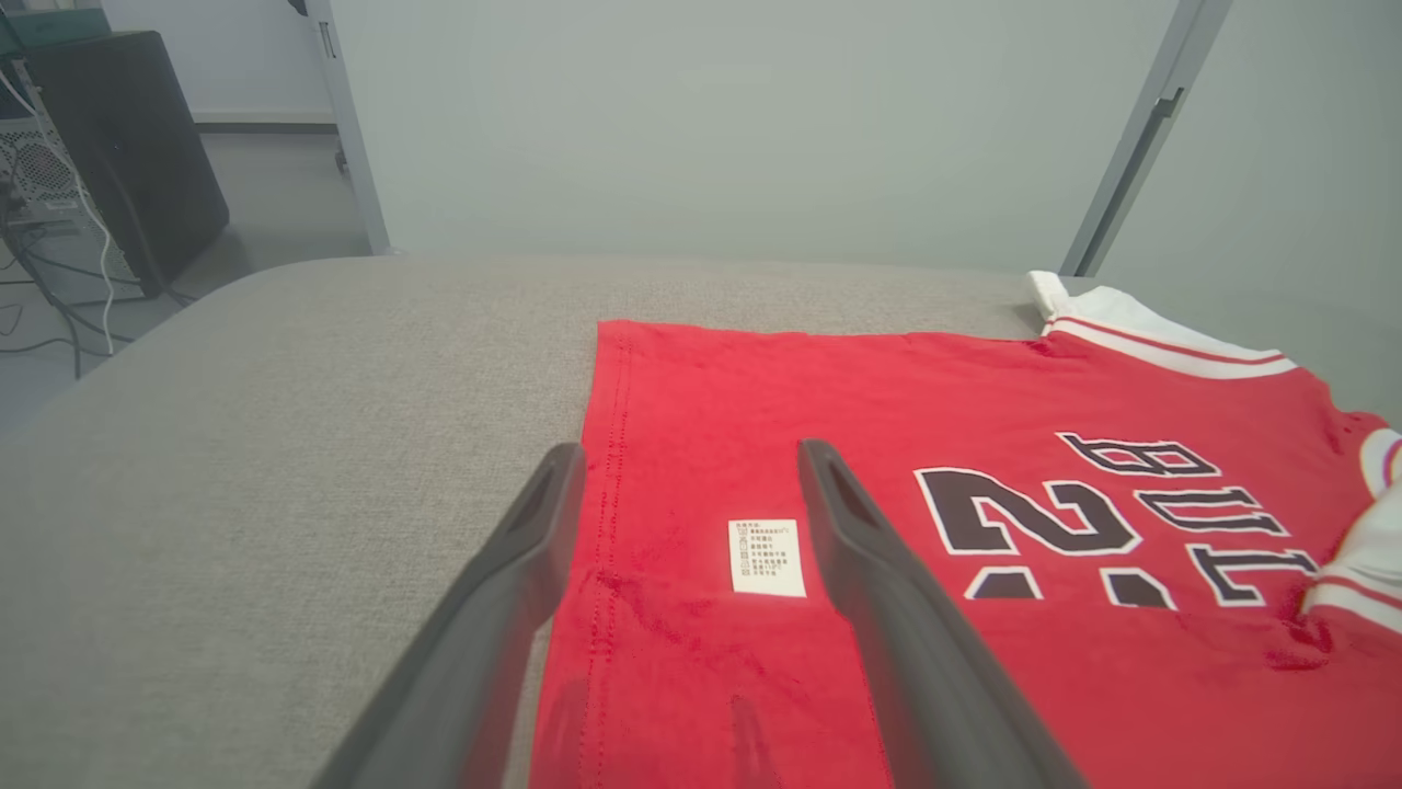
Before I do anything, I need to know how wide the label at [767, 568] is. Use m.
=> 0.025 m.
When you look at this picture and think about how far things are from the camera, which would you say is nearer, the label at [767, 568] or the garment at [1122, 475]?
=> The label.
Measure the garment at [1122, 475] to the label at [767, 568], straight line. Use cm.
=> 17.3 cm.
